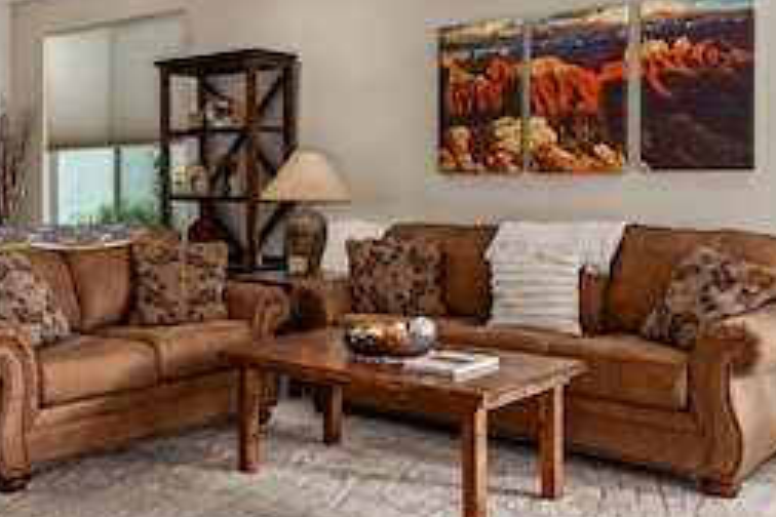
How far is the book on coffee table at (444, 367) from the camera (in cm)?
347.5
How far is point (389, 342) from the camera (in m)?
3.650
